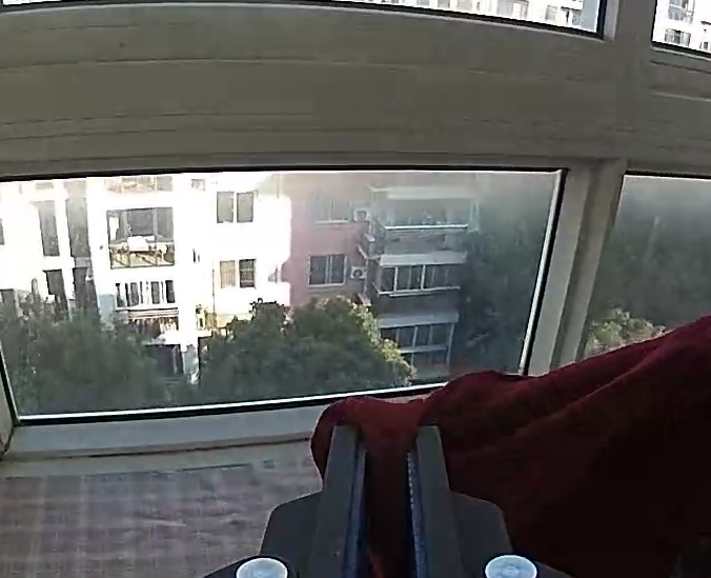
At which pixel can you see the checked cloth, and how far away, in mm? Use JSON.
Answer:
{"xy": [103, 521], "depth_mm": 577}

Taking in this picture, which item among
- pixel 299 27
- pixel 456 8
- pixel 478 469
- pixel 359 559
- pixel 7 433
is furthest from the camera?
pixel 7 433

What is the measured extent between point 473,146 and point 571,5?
7.57 inches

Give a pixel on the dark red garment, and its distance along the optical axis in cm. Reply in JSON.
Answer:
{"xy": [638, 436], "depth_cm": 14.8}

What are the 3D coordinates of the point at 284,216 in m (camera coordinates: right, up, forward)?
(-0.072, 0.073, 0.646)

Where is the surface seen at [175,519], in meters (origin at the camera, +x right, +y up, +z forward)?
(-0.179, -0.227, 0.592)

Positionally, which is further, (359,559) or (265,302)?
(265,302)

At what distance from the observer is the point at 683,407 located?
0.154 m

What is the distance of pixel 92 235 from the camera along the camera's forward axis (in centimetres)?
59.9

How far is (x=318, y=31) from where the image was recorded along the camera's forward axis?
1.704 ft

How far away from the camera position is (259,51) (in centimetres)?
51.3

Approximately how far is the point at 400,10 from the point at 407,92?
7.7cm

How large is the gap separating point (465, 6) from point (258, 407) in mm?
486

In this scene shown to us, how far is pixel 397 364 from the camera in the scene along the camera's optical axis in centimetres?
76.4

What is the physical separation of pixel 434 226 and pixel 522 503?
1.887ft

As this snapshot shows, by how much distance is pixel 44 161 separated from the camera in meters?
0.505

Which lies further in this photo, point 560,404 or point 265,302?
point 265,302

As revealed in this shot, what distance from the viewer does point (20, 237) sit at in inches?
22.75

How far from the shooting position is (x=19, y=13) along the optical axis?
1.473ft
